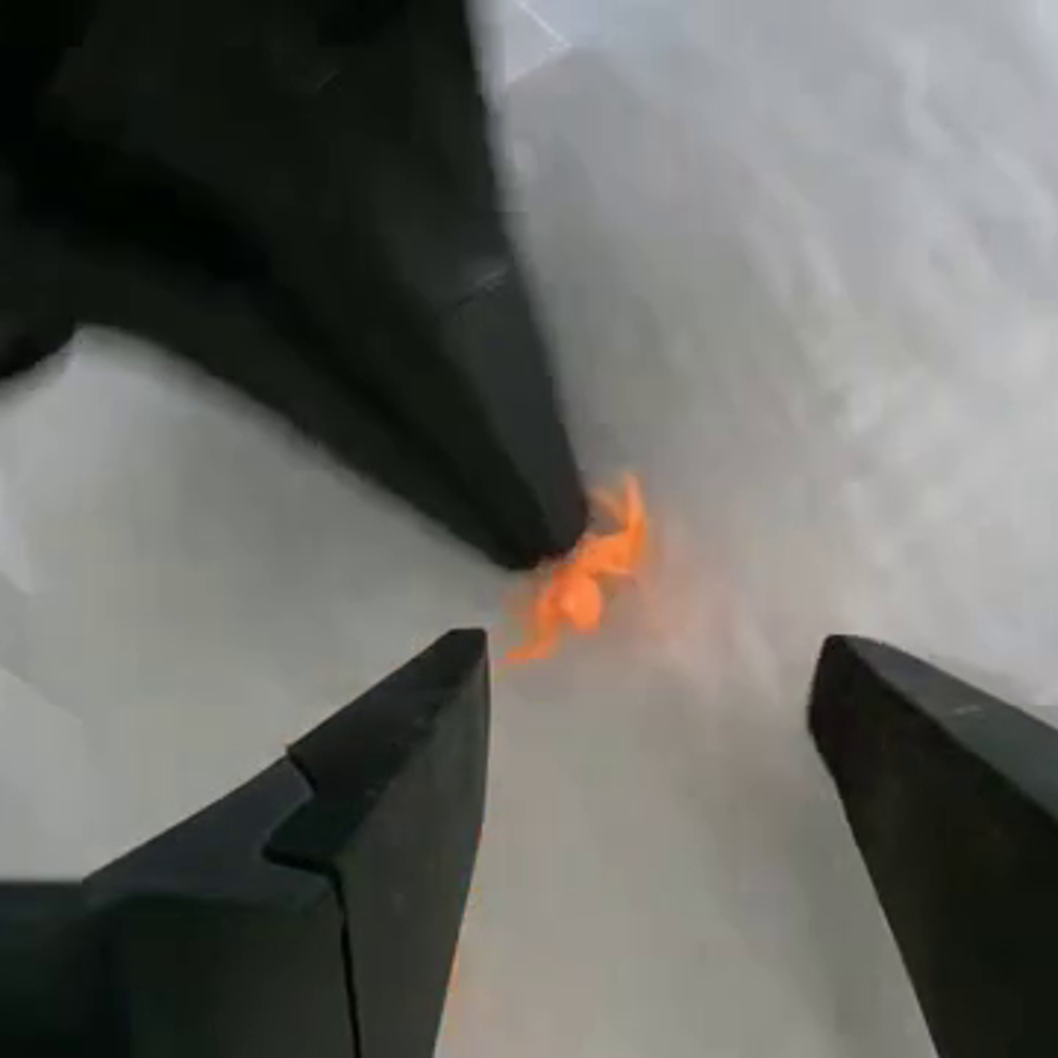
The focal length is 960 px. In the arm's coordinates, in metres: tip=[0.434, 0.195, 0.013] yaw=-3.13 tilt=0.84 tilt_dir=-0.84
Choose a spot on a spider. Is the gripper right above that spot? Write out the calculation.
Spider: pixel (583, 577)
Where the gripper would land: (742, 695)
Error right in the picture: about -0.024 m
Error up in the picture: about 0.017 m
Picture right, in the arm's axes = (cos(yaw), sin(yaw)) = (cos(-3.13), sin(-3.13)) = (-1.000, -0.012)
Picture up, in the arm's axes = (-sin(yaw), cos(yaw)) = (0.012, -1.000)
Move = error right * picture right + error up * picture up = -0.024 * (-1.000, -0.012) + 0.017 * (0.012, -1.000) = (0.024, -0.017) m
New position = tip + move = (0.434, 0.195) + (0.024, -0.017) = (0.458, 0.178) m
Distance to move = sqrt(0.024^2 + (-0.017)^2) = 0.029 m
Lined up (within 0.02 m)? 0.029 >= 0.02, so no
